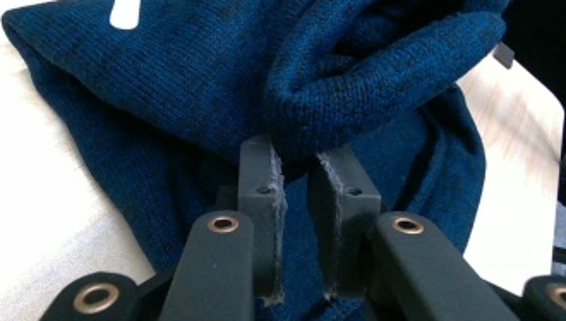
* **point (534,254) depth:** 24 cm
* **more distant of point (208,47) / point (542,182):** Point (542,182)
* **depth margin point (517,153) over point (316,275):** 16 cm
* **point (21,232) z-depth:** 11 cm
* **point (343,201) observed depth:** 8 cm
